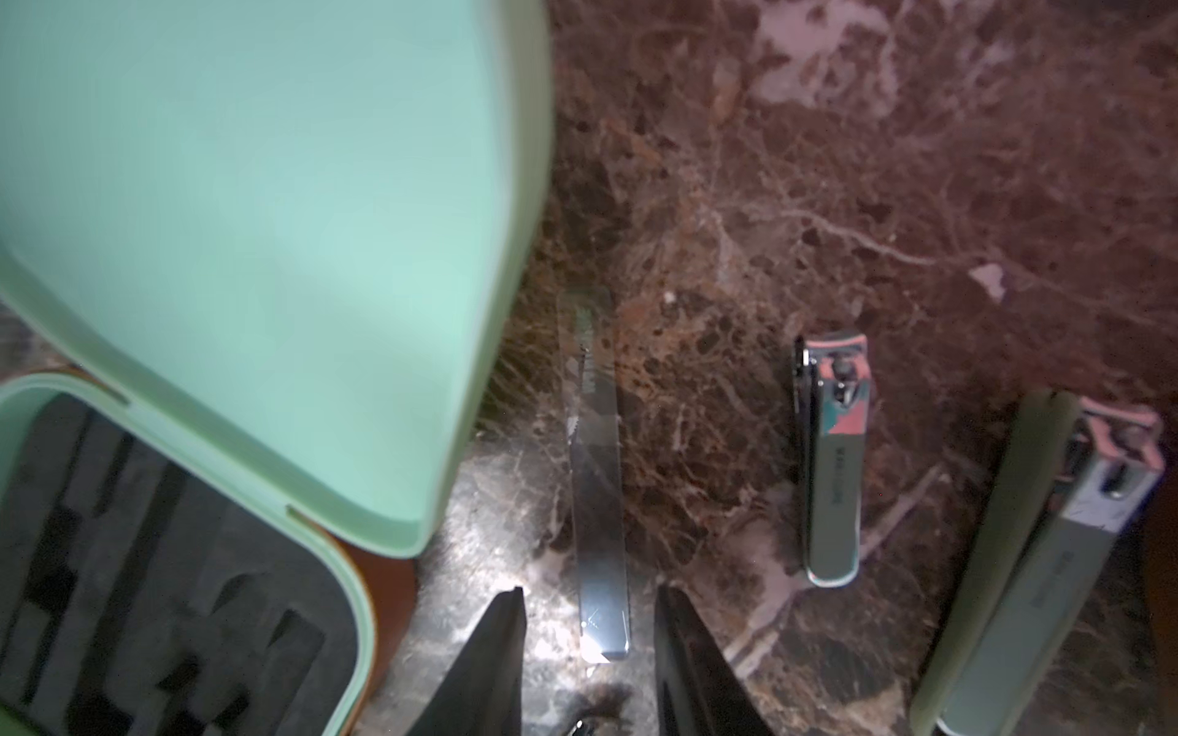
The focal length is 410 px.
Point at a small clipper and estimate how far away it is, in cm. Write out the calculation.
Position in the image: (832, 460)
Edge pixels: (831, 334), (840, 586)
Size in pixels = √((840 − 831)² + (586 − 334)²) = 252 px
Physical size ≈ 5.9 cm
Depth = focal length × physical size ÷ size in pixels = 410 × 5.9 ÷ 252 = 9.6 cm
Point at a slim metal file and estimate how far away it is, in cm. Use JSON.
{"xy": [597, 496], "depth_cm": 10.5}
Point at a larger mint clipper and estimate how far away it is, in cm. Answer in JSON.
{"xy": [1045, 575], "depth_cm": 8.8}
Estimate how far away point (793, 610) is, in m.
0.10
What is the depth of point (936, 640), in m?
0.10
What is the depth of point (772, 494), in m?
0.10
